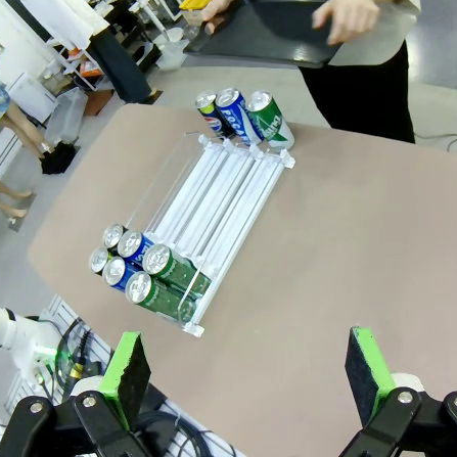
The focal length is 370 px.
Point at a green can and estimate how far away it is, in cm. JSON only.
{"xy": [144, 290], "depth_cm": 54.5}
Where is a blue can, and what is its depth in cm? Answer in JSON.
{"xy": [230, 101], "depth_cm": 68.9}
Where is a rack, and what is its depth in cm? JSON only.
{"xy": [212, 186], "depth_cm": 77.9}
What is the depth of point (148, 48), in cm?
301.0
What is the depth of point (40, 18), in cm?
180.4
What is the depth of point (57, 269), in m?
0.903
